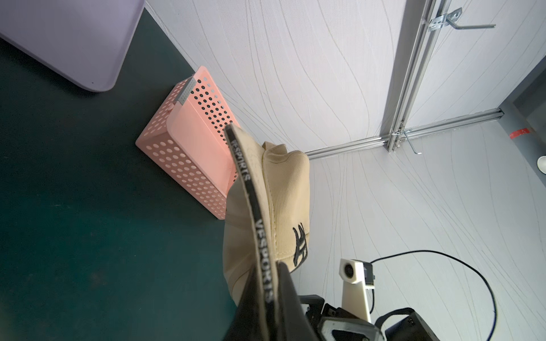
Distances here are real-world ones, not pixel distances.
Measured point to point, the spot at (349,309) and the spot at (357,47) are 55.3 cm apart.
Measured point to point, the spot at (183,305) and the spot at (175,43) are 54.1 cm apart.
Measured point to point, the spot at (163,29) and the spot at (138,167) are 32.9 cm apart.
The spot at (349,309) is at a depth of 30.0 cm.
The z-distance from the camera to the spot at (55,191) is 21.5 cm.
Of the spot at (183,305) and the spot at (163,29), the camera is farther from the spot at (163,29).
